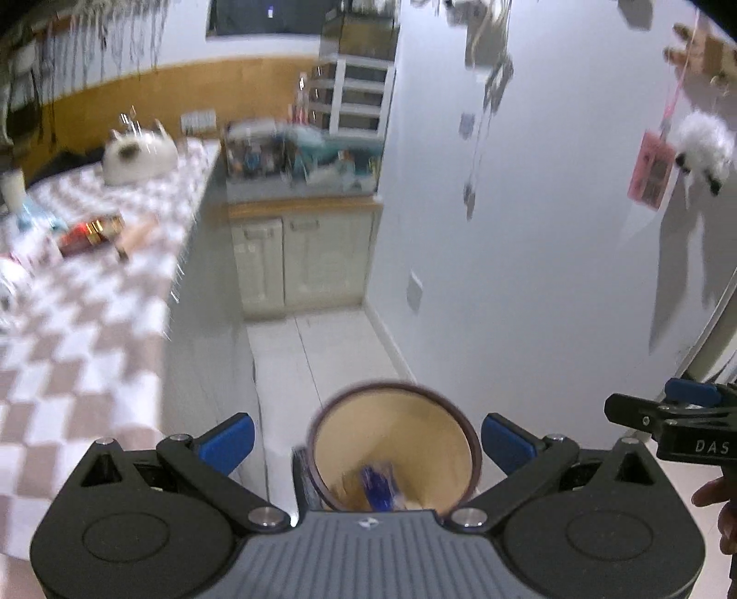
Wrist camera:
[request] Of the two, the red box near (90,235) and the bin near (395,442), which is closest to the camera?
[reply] red box
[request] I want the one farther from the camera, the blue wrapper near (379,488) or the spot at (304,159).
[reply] spot at (304,159)
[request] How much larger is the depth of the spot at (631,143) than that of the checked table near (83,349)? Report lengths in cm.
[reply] 14
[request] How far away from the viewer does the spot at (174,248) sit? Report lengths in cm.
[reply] 31
